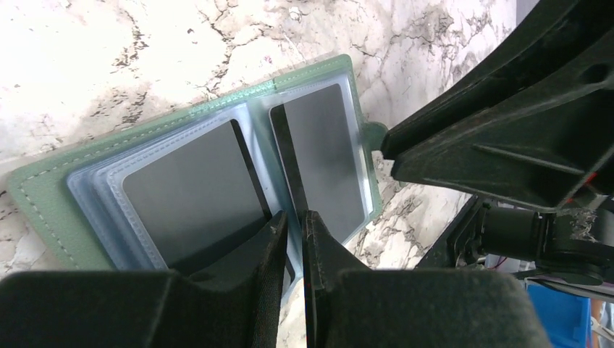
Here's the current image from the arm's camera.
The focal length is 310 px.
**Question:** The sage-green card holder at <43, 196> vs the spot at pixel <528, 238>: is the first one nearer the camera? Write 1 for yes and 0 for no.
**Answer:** 1

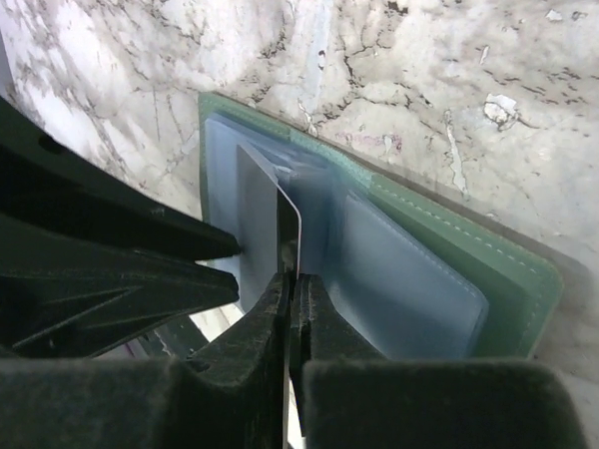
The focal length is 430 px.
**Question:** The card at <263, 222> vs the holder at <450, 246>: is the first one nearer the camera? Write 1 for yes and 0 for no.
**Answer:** 0

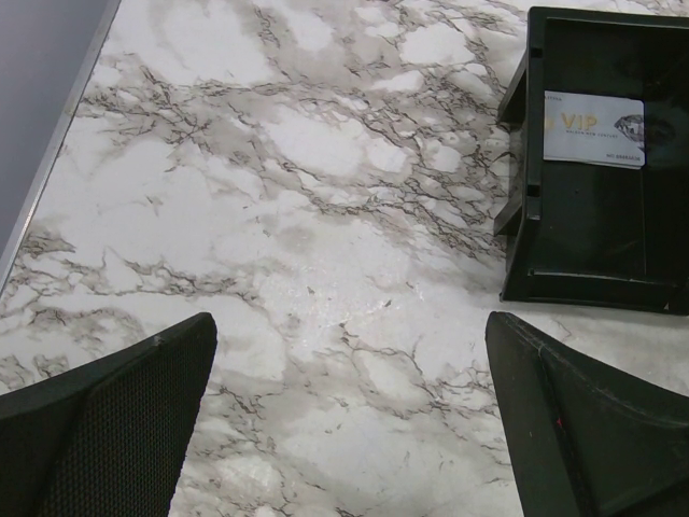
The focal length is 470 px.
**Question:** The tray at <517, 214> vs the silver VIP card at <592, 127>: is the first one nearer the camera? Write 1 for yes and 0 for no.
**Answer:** 1

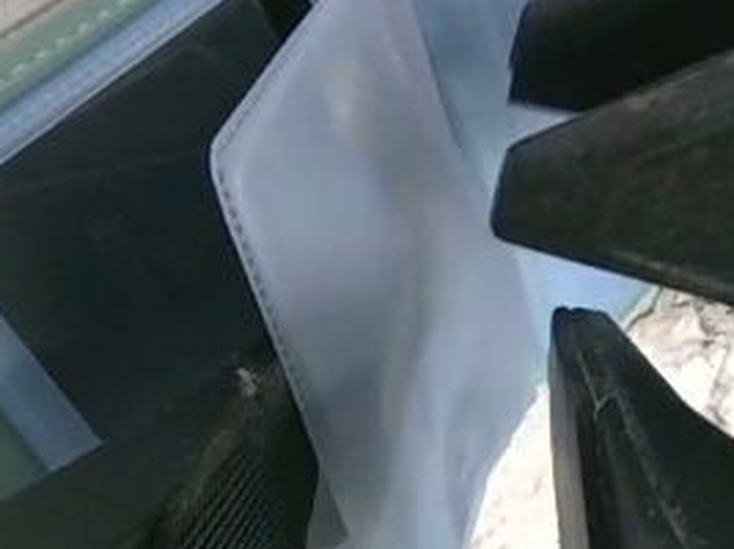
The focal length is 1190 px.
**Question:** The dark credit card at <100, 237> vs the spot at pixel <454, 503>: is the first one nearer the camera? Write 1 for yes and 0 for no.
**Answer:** 1

